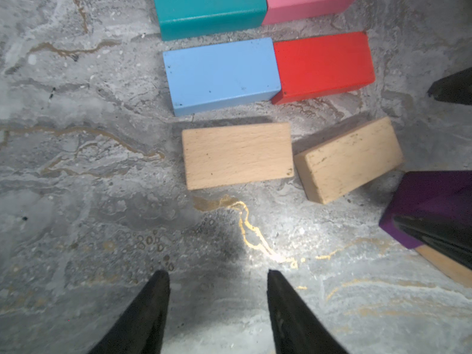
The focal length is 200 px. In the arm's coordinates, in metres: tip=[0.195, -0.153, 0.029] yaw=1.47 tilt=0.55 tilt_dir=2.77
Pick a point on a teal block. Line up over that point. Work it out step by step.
Teal block: at (190, 17)
Spot straight below the gripper: (212, 263)
Offset right in the picture ≈ -0.014 m
Offset up in the picture ≈ 0.125 m
Picture right, in the arm's axes = (cos(yaw), sin(yaw)) = (cos(1.47), sin(1.47)) = (0.101, 0.995)
Picture up, in the arm's axes = (-sin(yaw), cos(yaw)) = (-0.995, 0.101)
Move = offset right × picture right + offset up × picture up = -0.014 × (0.101, 0.995) + 0.125 × (-0.995, 0.101) = (-0.126, -0.001) m
Target = tip + move = (0.195, -0.153) + (-0.126, -0.001) = (0.069, -0.154) m
Distance to move = √((-0.126)² + (-0.001)²) = 0.126 m
Lined up already (within 0.02 m)? 0.126 ≥ 0.02, so no
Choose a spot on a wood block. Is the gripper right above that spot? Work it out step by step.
Wood block: at (246, 153)
Spot straight below the gripper: (212, 263)
Offset right in the picture ≈ 0.016 m
Offset up in the picture ≈ 0.059 m
Picture right, in the arm's axes = (cos(yaw), sin(yaw)) = (cos(1.47), sin(1.47)) = (0.101, 0.995)
Picture up, in the arm's axes = (-sin(yaw), cos(yaw)) = (-0.995, 0.101)
Move = offset right × picture right + offset up × picture up = 0.016 × (0.101, 0.995) + 0.059 × (-0.995, 0.101) = (-0.057, 0.022) m
Target = tip + move = (0.195, -0.153) + (-0.057, 0.022) = (0.138, -0.131) m
Distance to move = √((-0.057)² + 0.022²) = 0.061 m
Lined up (within 0.02 m)? 0.061 ≥ 0.02, so no
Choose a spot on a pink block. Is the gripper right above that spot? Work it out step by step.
Pink block: at (278, 11)
Spot straight below the gripper: (212, 263)
Offset right in the picture ≈ 0.037 m
Offset up in the picture ≈ 0.135 m
Picture right, in the arm's axes = (cos(yaw), sin(yaw)) = (cos(1.47), sin(1.47)) = (0.101, 0.995)
Picture up, in the arm's axes = (-sin(yaw), cos(yaw)) = (-0.995, 0.101)
Move = offset right × picture right + offset up × picture up = 0.037 × (0.101, 0.995) + 0.135 × (-0.995, 0.101) = (-0.131, 0.050) m
Target = tip + move = (0.195, -0.153) + (-0.131, 0.050) = (0.064, -0.103) m
Distance to move = √((-0.131)² + 0.050²) = 0.140 m
Lined up (within 0.02 m)? 0.140 ≥ 0.02, so no
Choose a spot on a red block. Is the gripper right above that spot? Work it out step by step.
Red block: at (326, 65)
Spot straight below the gripper: (212, 263)
Offset right in the picture ≈ 0.064 m
Offset up in the picture ≈ 0.107 m
Picture right, in the arm's axes = (cos(yaw), sin(yaw)) = (cos(1.47), sin(1.47)) = (0.101, 0.995)
Picture up, in the arm's axes = (-sin(yaw), cos(yaw)) = (-0.995, 0.101)
Move = offset right × picture right + offset up × picture up = 0.064 × (0.101, 0.995) + 0.107 × (-0.995, 0.101) = (-0.100, 0.074) m
Target = tip + move = (0.195, -0.153) + (-0.100, 0.074) = (0.095, -0.079) m
Distance to move = √((-0.100)² + 0.074²) = 0.124 m
Lined up (within 0.02 m)? 0.124 ≥ 0.02, so no
